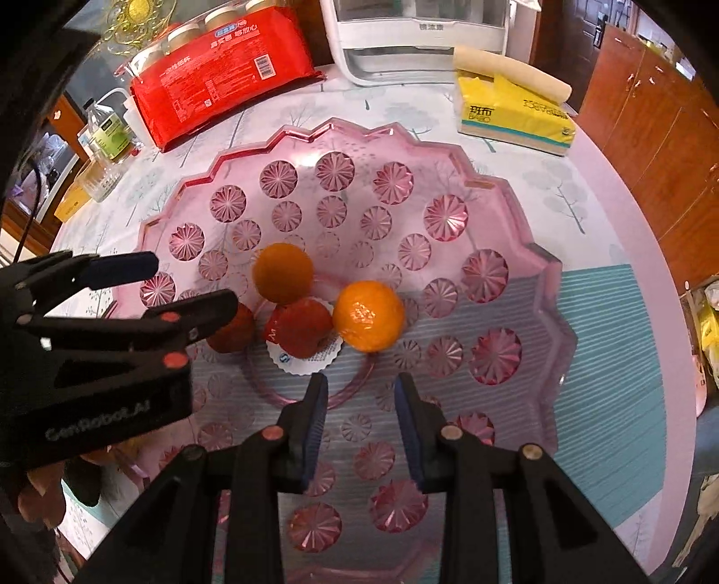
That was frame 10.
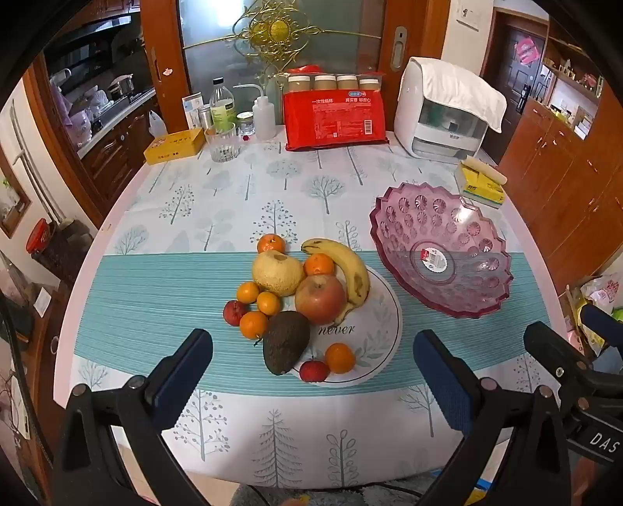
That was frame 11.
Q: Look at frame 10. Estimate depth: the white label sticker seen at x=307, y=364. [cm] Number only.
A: 16.9
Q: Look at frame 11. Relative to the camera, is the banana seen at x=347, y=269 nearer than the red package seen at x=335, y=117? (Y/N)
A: Y
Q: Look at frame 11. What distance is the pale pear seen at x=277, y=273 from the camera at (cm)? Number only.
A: 30.9
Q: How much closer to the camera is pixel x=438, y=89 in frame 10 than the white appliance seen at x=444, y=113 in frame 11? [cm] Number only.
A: 17.4
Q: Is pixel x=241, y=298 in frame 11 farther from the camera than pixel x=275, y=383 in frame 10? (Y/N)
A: Y
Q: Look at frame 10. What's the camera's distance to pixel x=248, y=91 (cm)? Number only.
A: 29.2
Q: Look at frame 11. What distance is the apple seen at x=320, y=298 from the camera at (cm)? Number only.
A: 29.3
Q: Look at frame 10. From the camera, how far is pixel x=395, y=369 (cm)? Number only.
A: 15.9
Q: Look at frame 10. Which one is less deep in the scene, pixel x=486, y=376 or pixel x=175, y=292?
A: pixel x=486, y=376
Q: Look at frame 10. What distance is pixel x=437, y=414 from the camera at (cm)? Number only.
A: 8.9
